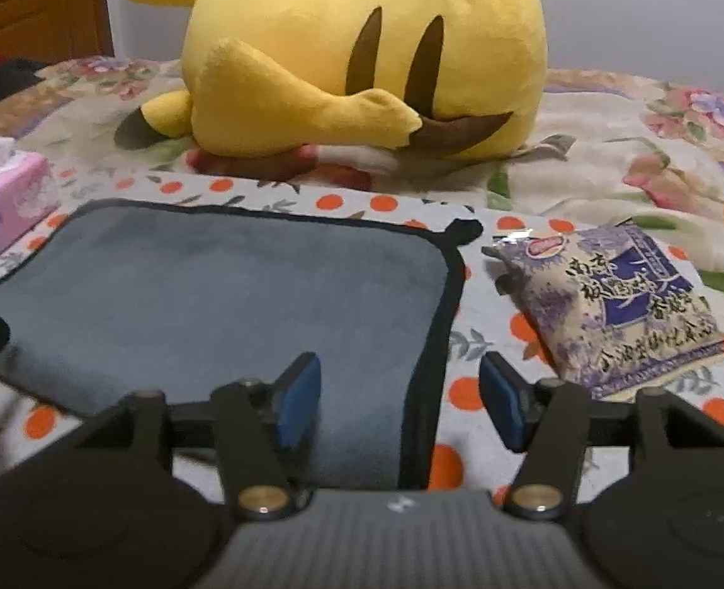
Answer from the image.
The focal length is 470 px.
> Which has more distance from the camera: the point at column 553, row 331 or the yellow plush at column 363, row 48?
yellow plush at column 363, row 48
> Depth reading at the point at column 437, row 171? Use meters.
0.442
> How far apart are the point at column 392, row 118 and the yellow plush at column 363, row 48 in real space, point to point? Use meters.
0.081
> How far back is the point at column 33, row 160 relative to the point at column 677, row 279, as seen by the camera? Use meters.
0.090
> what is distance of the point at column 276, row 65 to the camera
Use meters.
0.336
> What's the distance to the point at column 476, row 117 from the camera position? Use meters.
0.381
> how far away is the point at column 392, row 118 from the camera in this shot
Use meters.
0.365
